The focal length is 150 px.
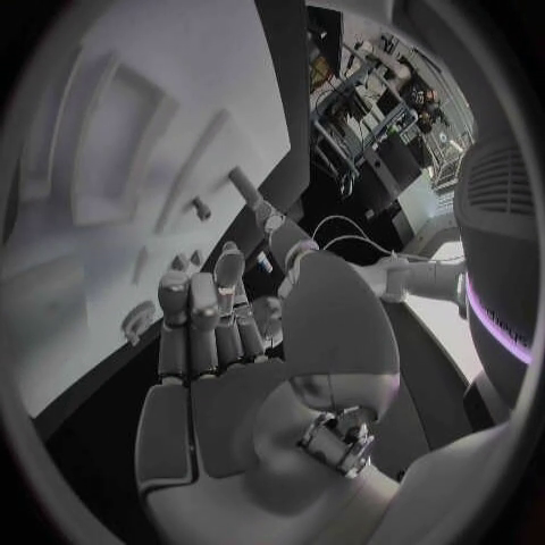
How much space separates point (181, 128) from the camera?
0.074 meters

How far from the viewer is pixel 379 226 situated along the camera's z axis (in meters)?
2.259

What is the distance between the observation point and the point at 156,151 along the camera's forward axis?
0.233ft

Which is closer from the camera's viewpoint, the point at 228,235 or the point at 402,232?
the point at 228,235

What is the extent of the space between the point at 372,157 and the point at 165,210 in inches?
46.68

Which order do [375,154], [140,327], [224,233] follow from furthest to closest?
1. [375,154]
2. [224,233]
3. [140,327]

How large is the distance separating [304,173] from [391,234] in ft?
9.488

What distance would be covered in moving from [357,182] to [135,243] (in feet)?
4.208

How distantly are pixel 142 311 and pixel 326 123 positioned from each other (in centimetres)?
127.2

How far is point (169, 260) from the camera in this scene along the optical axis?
180mm

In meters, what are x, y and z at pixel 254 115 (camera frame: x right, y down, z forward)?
(-0.013, -0.118, 0.115)

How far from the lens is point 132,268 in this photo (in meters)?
0.123

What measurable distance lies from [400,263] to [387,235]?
2691 millimetres

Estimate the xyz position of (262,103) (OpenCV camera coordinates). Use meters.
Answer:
(-0.005, -0.125, 0.109)

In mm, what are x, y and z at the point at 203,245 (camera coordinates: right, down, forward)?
(-110, -35, 245)

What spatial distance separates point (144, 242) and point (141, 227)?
0.065ft

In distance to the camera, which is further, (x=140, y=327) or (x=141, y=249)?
(x=140, y=327)

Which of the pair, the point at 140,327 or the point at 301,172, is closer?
the point at 140,327

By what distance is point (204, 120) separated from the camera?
8.4 centimetres

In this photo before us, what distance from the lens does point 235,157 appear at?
0.462 feet

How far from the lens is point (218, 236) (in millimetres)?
274

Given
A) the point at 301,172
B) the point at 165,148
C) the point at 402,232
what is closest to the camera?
the point at 165,148

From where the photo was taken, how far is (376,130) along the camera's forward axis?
728mm
